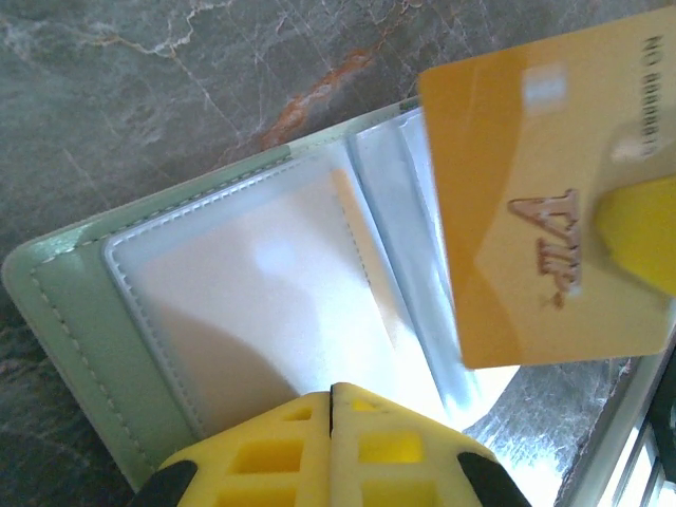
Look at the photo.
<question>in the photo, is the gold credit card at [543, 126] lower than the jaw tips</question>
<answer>No.</answer>
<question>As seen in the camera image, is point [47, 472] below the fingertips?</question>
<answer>Yes.</answer>
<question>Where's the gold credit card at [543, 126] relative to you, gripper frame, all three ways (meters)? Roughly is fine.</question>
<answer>You'd move 0.05 m to the right, 0.06 m up and 0.03 m forward.</answer>
